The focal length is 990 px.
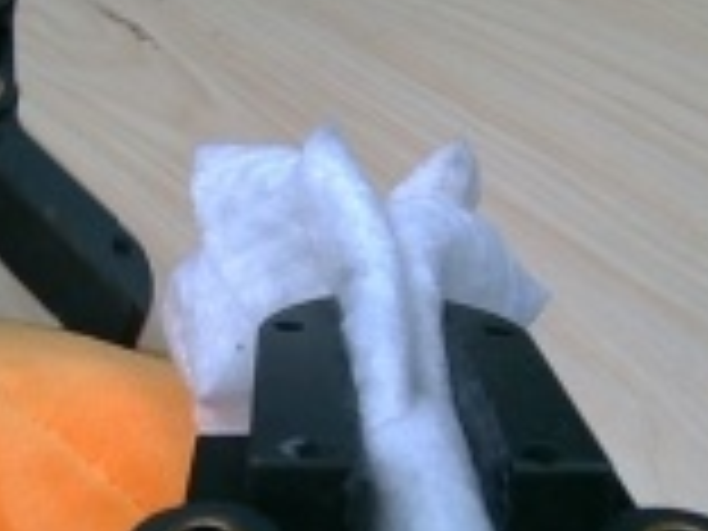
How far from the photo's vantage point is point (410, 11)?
41.2 centimetres

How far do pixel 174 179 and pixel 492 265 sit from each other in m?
0.21

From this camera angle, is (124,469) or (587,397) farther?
(587,397)

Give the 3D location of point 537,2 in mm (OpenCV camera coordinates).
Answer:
(73, -105, 407)

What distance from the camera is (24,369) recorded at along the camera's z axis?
121mm

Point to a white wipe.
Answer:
(347,229)

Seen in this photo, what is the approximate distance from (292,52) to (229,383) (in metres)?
0.30

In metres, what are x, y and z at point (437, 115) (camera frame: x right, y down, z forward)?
(0.029, -0.052, 0.352)

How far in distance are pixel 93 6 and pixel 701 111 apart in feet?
0.86

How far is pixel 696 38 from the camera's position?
37.7cm

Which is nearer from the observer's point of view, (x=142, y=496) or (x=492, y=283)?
(x=142, y=496)

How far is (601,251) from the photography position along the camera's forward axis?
0.960ft

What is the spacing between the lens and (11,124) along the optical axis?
6.26 inches

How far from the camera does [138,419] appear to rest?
11.5 cm

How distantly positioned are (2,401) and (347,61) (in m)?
0.29

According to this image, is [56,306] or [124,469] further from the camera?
[56,306]

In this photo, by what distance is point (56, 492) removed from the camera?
0.10 meters

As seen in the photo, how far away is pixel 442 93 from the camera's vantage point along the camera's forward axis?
14.30 inches
